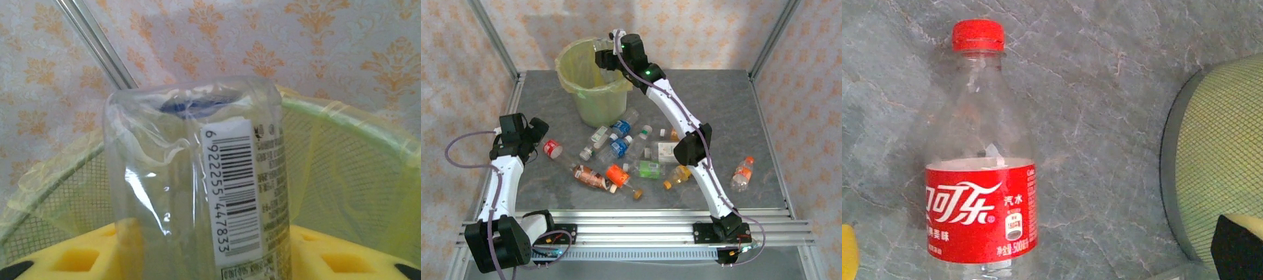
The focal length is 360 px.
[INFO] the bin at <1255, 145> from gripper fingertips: 0.220 m
